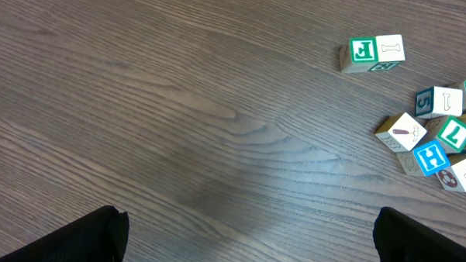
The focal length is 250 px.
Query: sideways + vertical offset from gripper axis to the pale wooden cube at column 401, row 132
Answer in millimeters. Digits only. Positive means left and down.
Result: (-170, 44)
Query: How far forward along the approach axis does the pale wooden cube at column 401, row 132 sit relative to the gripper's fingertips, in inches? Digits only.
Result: 6.6
